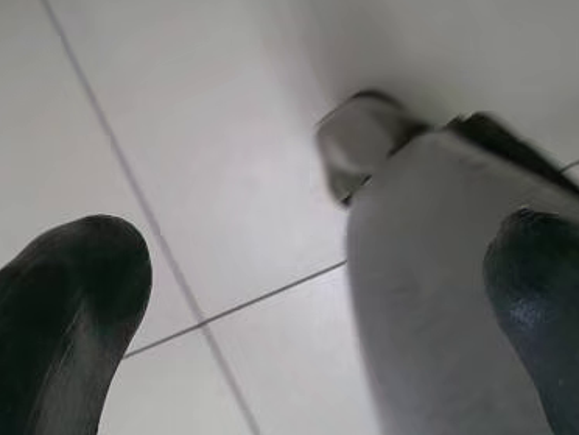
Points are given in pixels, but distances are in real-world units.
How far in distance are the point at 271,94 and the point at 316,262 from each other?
17.0cm

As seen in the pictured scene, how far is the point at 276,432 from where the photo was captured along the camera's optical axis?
26.76 inches

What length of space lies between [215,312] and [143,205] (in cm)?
13.3

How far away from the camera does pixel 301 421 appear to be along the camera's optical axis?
2.216 ft

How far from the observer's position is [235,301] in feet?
2.129

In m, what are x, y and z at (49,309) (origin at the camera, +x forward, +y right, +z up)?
(0.070, -0.027, -0.010)

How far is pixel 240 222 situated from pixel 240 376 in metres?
0.169

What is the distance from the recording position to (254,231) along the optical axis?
2.059 ft

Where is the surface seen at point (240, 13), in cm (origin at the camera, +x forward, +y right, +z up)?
(58.5, -4.5, 18.9)

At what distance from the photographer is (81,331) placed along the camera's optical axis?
0.075 meters

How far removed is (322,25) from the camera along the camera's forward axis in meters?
0.584

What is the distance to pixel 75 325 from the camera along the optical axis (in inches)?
2.88

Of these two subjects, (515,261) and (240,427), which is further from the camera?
(240,427)

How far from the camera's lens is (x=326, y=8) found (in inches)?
22.89

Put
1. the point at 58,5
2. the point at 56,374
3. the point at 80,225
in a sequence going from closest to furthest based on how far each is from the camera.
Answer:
the point at 56,374 < the point at 80,225 < the point at 58,5

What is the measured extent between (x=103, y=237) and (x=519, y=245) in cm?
6.1

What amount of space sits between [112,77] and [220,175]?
13.8 cm

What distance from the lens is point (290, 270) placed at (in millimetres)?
637

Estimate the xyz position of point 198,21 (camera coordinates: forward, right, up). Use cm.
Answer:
(58.7, -8.5, 18.3)

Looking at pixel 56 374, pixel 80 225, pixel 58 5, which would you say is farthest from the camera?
pixel 58 5

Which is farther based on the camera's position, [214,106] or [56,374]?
[214,106]

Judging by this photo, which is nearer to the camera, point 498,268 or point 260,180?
point 498,268

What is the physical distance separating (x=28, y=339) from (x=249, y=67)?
1.799 ft
